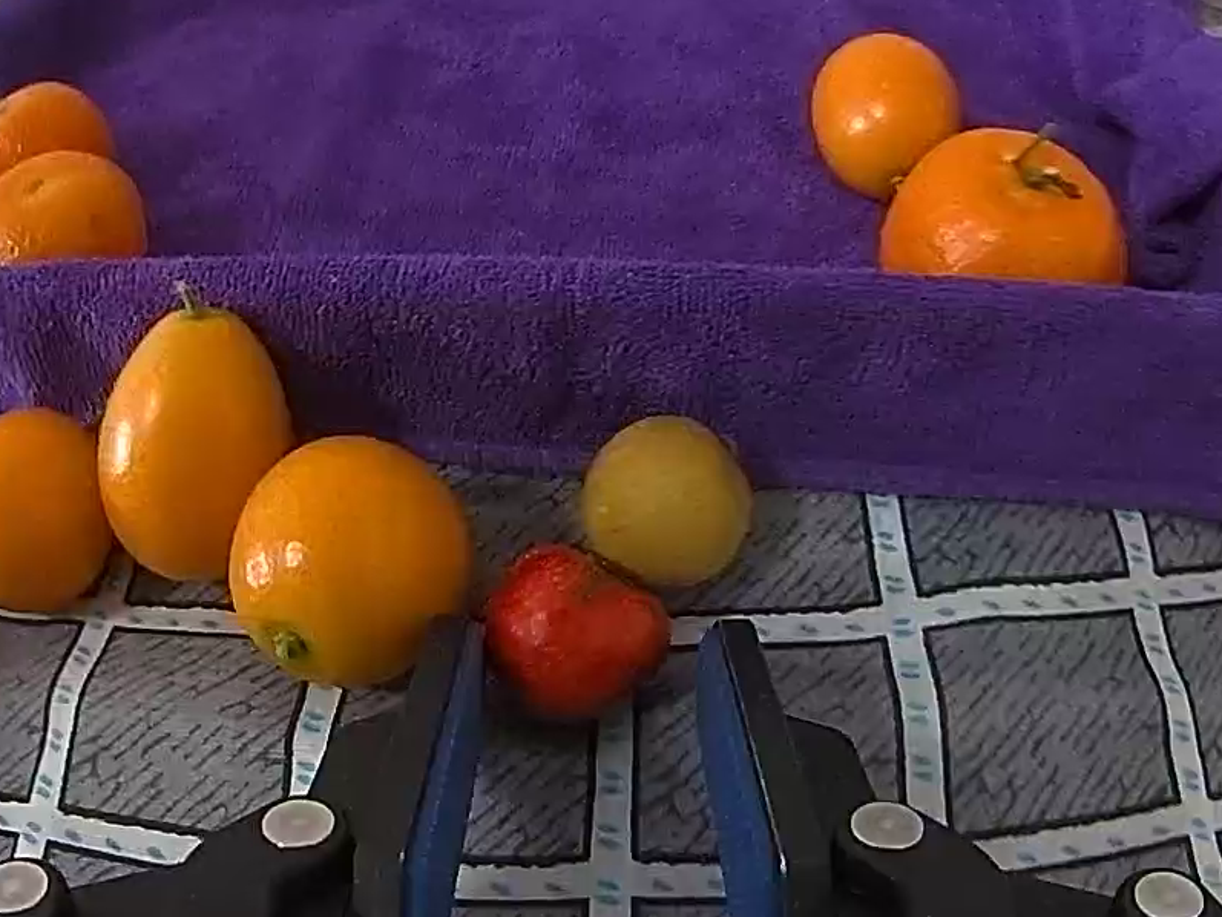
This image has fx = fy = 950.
**Question:** Seen from the camera, does reaching the yellow fruit at [354, 542] from its left put the hand between the small red fruit at [575, 632] and the yellow fruit at [354, 542]?
**Answer:** No

**Question:** If one person said the yellow fruit at [354, 542] is left of the small red fruit at [575, 632] and another said the small red fruit at [575, 632] is left of the yellow fruit at [354, 542], which claim would be right, the second claim or the first claim?
**Answer:** The first claim

